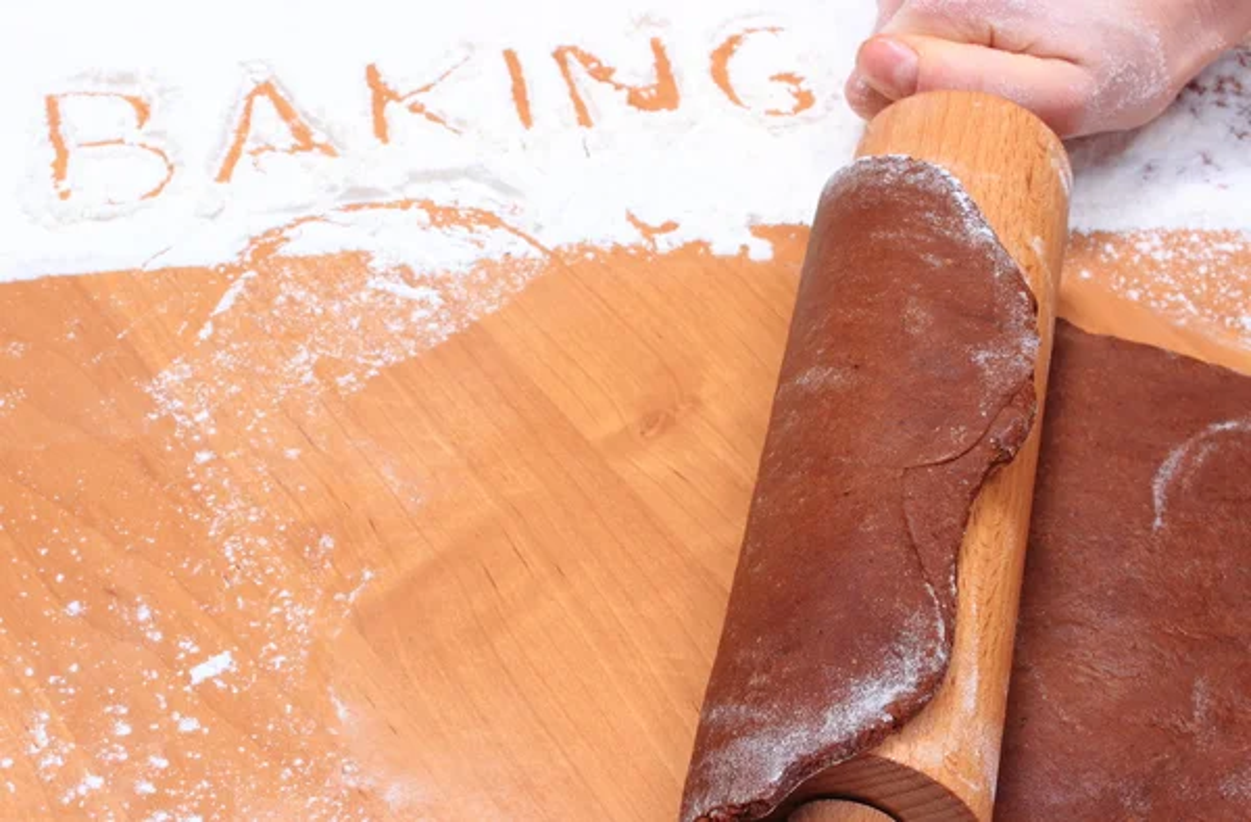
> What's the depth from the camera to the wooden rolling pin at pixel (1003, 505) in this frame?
59.6 centimeters
